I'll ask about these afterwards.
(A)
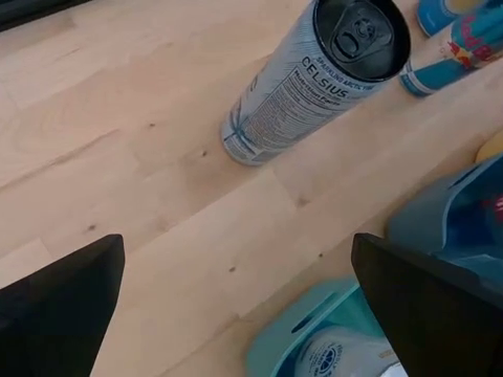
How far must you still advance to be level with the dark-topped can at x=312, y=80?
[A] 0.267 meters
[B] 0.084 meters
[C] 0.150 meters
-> [B]
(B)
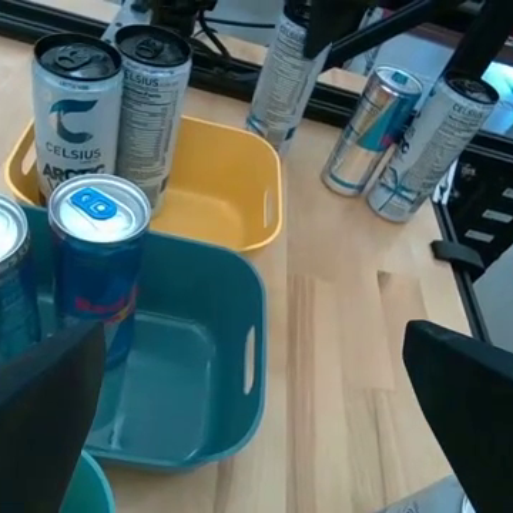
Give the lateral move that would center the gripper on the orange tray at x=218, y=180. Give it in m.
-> 0.015 meters to the left.
